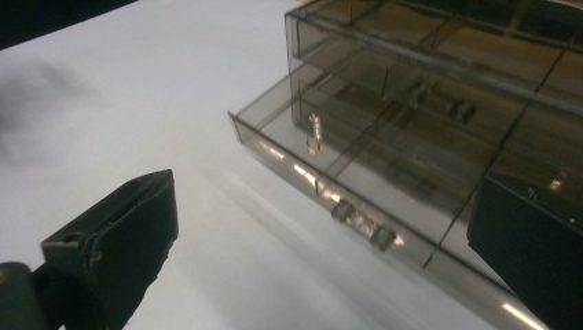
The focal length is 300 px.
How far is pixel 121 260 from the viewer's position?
0.063 meters

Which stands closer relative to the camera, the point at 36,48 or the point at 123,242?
the point at 123,242

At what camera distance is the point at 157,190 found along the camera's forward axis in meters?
0.077

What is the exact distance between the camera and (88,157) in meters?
0.276

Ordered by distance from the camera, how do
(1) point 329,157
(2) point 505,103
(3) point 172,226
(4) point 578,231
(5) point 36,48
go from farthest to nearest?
1. (5) point 36,48
2. (1) point 329,157
3. (2) point 505,103
4. (3) point 172,226
5. (4) point 578,231

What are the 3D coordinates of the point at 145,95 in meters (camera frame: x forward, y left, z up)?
(0.333, 0.163, 0.078)

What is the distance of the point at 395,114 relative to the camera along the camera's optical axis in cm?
18.9

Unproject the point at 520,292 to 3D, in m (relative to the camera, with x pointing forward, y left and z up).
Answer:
(0.072, -0.055, -0.031)

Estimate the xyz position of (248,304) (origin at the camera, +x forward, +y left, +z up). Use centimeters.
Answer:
(18.2, 2.6, -8.6)

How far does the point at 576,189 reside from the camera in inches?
5.27

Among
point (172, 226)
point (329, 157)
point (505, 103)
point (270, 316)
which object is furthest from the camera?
point (329, 157)

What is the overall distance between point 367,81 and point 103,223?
169mm

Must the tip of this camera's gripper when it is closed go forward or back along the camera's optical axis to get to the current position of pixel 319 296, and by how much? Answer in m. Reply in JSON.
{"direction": "forward", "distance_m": 0.070}

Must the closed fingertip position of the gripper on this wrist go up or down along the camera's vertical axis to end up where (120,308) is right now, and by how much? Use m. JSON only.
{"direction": "down", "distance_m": 0.024}

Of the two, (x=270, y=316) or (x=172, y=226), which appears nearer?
(x=172, y=226)

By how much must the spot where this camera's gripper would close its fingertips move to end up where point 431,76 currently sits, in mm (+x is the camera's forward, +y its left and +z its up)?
(46, -66, 54)

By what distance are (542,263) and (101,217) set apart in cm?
9.7

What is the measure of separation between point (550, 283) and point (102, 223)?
0.096m

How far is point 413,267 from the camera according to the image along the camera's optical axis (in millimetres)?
190

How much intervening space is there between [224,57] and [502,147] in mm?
322

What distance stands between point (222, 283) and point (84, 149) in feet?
0.656

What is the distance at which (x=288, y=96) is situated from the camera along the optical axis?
23.5cm

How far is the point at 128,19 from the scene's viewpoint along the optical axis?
1.539 feet

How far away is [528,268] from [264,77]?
0.310 meters

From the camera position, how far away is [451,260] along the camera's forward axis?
0.130 meters

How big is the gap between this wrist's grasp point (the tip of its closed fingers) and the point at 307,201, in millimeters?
117

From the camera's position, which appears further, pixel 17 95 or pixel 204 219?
pixel 17 95
